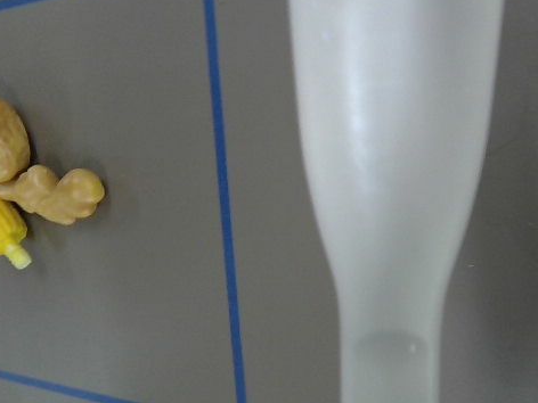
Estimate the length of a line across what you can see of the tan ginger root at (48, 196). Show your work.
Actual size ≈ 4.5 cm
Edge pixels: (47, 218), (51, 171)
Size in the image = √((51 − 47)² + (218 − 171)²) = 47 px
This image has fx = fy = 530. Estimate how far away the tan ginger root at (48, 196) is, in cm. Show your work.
Distance = focal length × actual size / size in the image = 530 × 4.5 / 47 = 50.7 cm
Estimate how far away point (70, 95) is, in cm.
48.7
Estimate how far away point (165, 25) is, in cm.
43.0
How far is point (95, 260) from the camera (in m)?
0.505
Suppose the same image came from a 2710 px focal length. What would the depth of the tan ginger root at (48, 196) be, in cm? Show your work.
Distance = focal length × actual size / size in the image = 2710 × 4.5 / 47 = 259.5 cm
